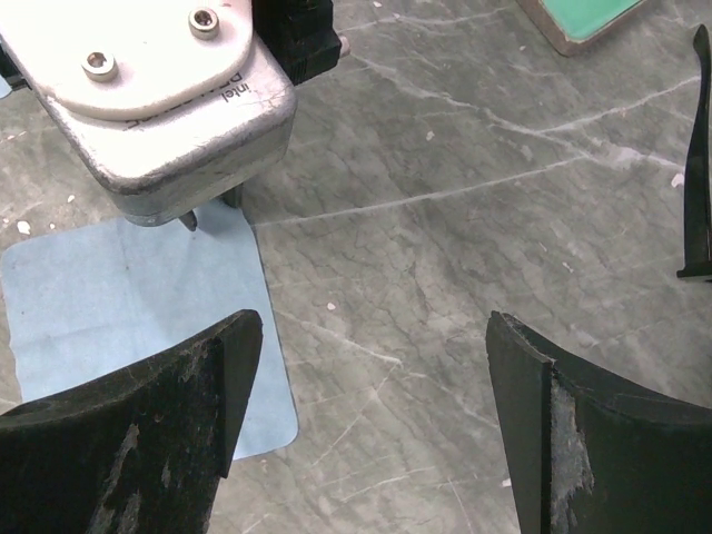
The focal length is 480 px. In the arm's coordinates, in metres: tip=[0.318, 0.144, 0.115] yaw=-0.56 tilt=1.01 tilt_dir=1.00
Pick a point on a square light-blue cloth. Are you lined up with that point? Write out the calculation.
Square light-blue cloth: pixel (118, 286)
Going straight down, the gripper lands at: (379, 329)
Offset right in the image ≈ -0.139 m
Offset up in the image ≈ 0.022 m
Image right, in the arm's axes = (cos(yaw), sin(yaw)) = (cos(-0.56), sin(-0.56)) = (0.847, -0.531)
Image up, in the arm's axes = (-sin(yaw), cos(yaw)) = (0.531, 0.847)
Move = offset right · image right + offset up · image up = -0.139 · (0.847, -0.531) + 0.022 · (0.531, 0.847) = (-0.106, 0.092) m
Target = tip + move = (0.318, 0.144) + (-0.106, 0.092) = (0.212, 0.236) m
Length of the move = √((-0.106)² + 0.092²) = 0.140 m
Lined up (within 0.02 m)? 0.140 ≥ 0.02, so no
